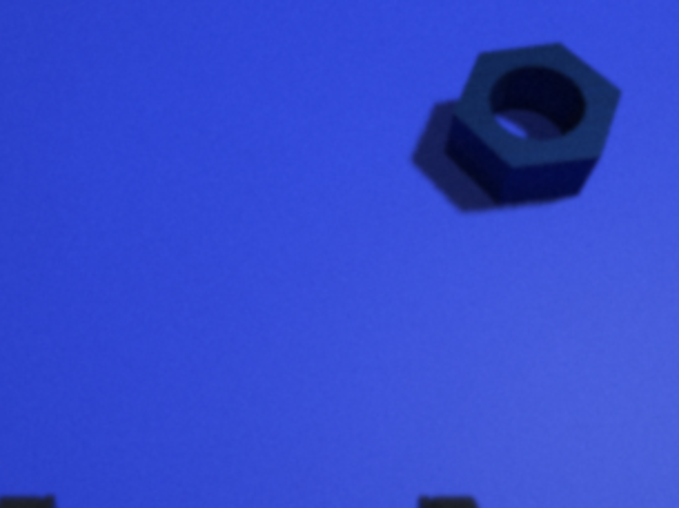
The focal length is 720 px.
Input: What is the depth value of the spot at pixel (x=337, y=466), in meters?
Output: 0.179 meters.
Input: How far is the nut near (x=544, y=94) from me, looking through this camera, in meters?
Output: 0.215 meters.
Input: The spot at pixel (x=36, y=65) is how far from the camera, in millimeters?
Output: 233 millimeters.
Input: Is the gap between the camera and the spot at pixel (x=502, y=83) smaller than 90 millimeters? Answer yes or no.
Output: No.
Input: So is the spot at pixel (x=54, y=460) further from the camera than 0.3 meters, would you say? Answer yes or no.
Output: No.
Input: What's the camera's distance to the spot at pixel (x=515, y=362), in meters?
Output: 0.190 meters.
